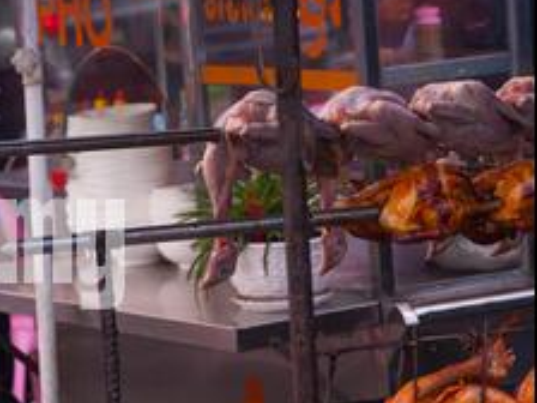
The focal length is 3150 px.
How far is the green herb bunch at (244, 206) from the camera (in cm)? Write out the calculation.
Endpoints: (192, 246), (315, 189)
True span ≈ 32.9 cm
Span in pixels = sqrt((315 - 192)^2 + (246 - 189)^2) = 136 px
Depth = focal length * true span / span in pixels = 3150 * 32.9 / 136 = 762.0 cm
